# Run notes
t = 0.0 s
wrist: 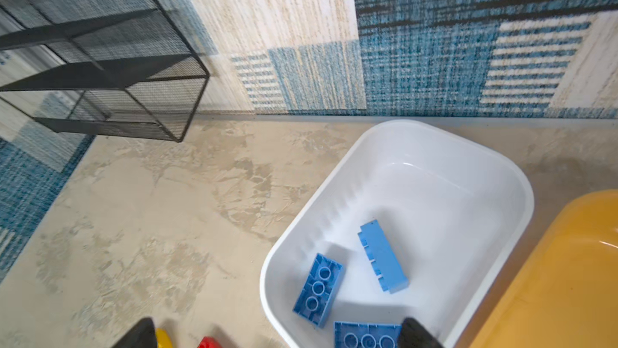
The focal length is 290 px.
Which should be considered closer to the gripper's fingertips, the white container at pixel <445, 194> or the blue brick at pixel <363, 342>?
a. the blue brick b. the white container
a.
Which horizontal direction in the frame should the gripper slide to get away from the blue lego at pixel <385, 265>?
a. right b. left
b.
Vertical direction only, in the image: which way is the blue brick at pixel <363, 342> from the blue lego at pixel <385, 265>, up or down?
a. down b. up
a.
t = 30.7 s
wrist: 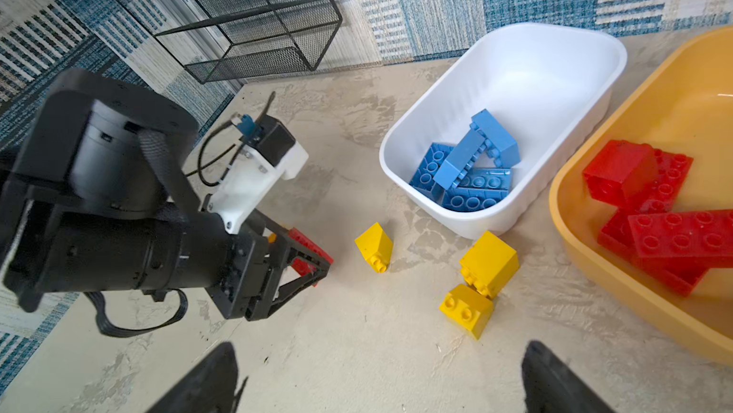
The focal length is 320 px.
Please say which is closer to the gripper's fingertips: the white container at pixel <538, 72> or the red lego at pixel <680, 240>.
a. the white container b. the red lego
b.
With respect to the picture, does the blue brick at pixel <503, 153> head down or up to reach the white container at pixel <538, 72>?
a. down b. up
b.
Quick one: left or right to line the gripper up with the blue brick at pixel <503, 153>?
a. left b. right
b.
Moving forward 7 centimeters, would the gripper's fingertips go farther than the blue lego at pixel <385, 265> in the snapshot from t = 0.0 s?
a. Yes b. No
b.
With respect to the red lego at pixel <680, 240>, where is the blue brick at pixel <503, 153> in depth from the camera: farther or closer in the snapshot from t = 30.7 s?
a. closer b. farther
b.
